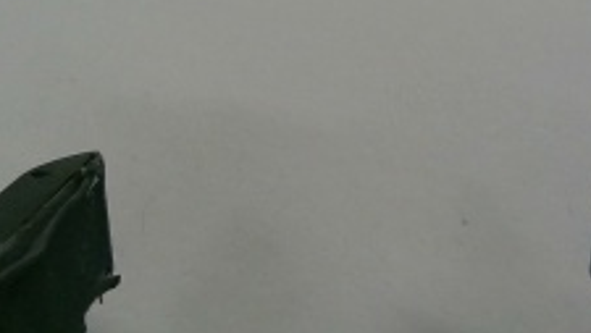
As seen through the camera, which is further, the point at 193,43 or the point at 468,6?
the point at 468,6

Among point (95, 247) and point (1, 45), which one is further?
point (1, 45)

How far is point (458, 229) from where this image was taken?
5.59 inches

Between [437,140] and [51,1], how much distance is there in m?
0.130

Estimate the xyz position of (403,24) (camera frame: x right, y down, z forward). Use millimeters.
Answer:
(36, -48, 189)

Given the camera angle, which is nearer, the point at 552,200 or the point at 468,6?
the point at 552,200

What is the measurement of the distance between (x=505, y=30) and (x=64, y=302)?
0.167 meters

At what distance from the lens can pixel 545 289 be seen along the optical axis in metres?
0.134

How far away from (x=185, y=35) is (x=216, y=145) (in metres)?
0.046

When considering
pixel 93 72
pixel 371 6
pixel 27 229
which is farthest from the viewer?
pixel 371 6

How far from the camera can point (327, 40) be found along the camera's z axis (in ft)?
0.595

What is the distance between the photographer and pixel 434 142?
15.9 cm

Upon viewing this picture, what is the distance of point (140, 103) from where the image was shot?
6.28 inches

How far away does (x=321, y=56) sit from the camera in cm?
17.7

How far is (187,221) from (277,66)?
5.9cm

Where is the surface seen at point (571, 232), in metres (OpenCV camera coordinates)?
(0.070, 0.017, 0.144)

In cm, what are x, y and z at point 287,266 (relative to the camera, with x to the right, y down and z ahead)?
(-0.2, 2.3, 13.2)

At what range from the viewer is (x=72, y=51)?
17.0 cm

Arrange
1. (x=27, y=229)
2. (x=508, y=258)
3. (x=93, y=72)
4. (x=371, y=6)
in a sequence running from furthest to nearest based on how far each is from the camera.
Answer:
(x=371, y=6)
(x=93, y=72)
(x=508, y=258)
(x=27, y=229)

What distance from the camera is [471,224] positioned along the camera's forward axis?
14.3 centimetres

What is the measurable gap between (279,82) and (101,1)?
0.068m

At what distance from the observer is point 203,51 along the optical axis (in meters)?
0.175
